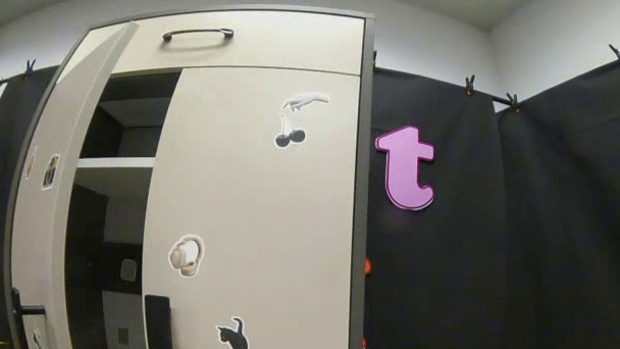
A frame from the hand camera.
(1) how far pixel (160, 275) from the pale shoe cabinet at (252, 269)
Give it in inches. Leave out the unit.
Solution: 4.3
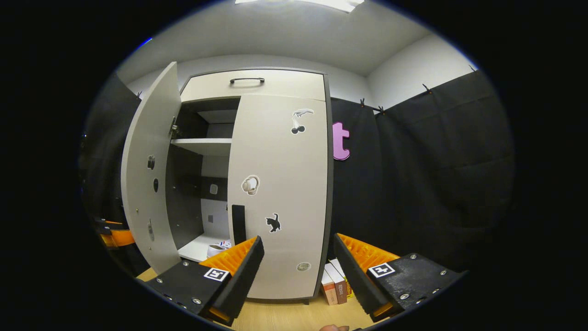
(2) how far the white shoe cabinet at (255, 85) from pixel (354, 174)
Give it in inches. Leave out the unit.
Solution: 30.9
